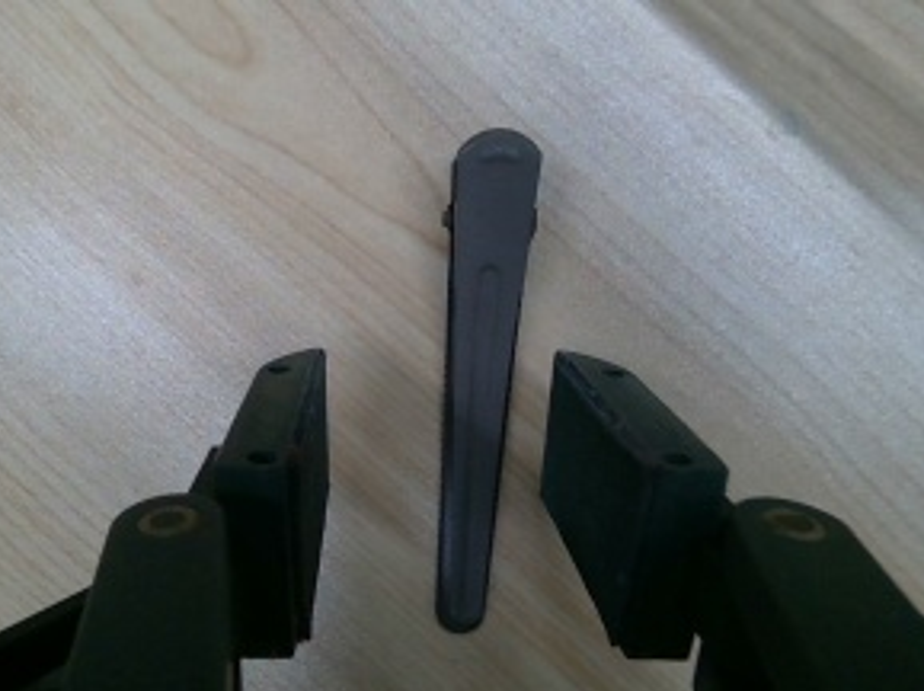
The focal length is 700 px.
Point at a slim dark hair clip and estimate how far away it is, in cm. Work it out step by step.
Location: (484, 305)
Edges: (453, 631), (499, 128)
Apparent size = √((499 - 453)² + (631 - 128)²) = 505 px
Actual size ≈ 7.9 cm
Distance from the camera = focal length · actual size / apparent size = 700 · 7.9 / 505 = 11.0 cm
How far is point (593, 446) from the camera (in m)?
0.082
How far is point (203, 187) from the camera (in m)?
0.117
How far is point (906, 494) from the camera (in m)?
0.109
